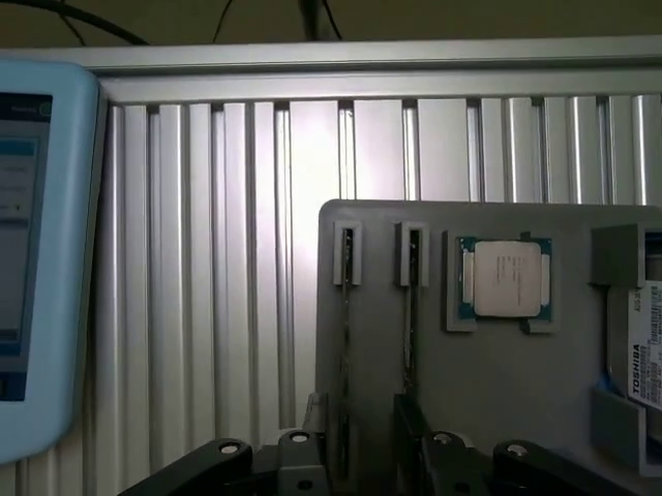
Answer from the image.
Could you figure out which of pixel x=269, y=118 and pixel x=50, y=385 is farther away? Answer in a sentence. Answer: Of the pair pixel x=269, y=118 and pixel x=50, y=385, the one farther out is pixel x=269, y=118.
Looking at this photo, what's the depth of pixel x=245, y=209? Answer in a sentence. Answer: In this image, the depth of pixel x=245, y=209 is roughly 25.1 cm.
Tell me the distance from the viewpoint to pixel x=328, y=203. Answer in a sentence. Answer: Seen from the camera, pixel x=328, y=203 lies at a depth of 24.4 cm.
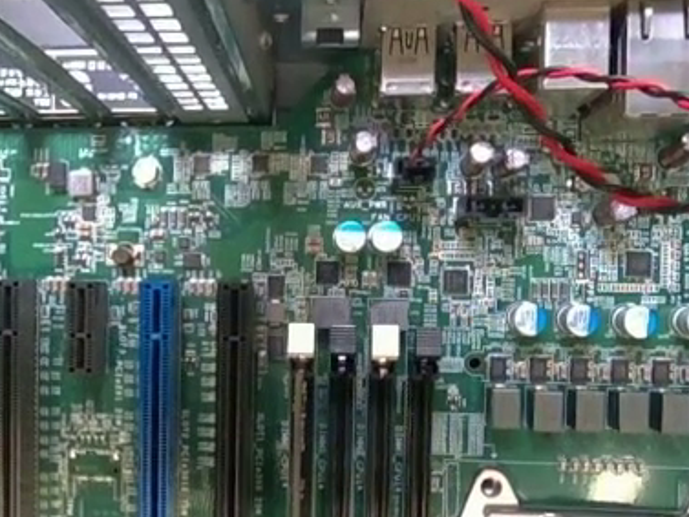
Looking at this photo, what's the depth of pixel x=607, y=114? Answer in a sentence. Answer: In this image, the depth of pixel x=607, y=114 is roughly 17.8 cm.
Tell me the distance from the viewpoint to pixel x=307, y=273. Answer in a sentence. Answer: Seen from the camera, pixel x=307, y=273 lies at a depth of 19.5 cm.
